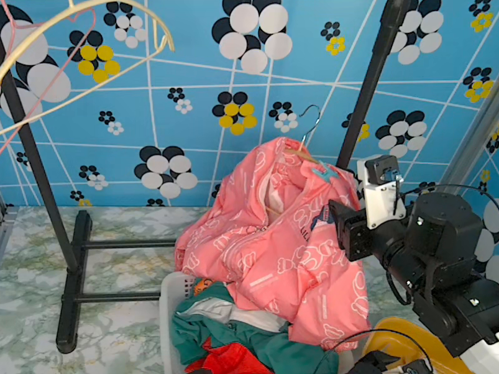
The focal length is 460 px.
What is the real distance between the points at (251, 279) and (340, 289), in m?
0.171
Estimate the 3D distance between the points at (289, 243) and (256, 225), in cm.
8.7
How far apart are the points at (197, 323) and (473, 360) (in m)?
0.508
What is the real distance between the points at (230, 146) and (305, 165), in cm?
40.9
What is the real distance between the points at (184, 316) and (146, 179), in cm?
44.6
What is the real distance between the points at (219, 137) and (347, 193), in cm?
48.6
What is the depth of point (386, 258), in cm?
58.8
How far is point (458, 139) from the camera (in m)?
1.098
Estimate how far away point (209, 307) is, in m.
0.904
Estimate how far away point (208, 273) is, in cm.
89.5
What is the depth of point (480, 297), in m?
0.492
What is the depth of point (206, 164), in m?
1.171
